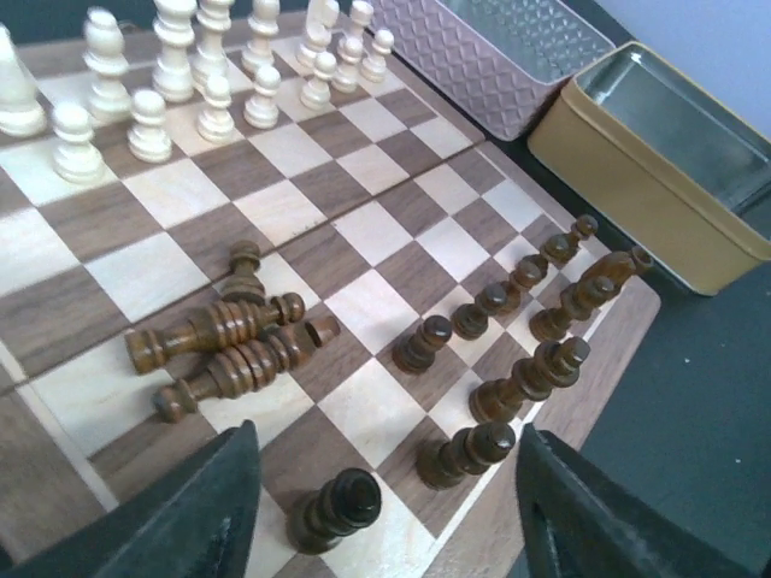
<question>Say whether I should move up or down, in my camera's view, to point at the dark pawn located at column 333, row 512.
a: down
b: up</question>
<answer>a</answer>
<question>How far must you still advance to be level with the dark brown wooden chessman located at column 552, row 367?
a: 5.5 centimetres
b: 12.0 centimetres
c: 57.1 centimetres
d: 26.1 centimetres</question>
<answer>a</answer>
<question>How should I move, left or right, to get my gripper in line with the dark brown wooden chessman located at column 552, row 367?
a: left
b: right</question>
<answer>b</answer>
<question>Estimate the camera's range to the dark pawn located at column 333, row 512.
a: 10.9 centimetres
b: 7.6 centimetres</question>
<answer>a</answer>
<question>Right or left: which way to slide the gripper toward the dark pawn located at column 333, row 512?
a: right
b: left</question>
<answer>b</answer>
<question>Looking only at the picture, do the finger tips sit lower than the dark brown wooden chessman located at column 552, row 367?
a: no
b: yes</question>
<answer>b</answer>
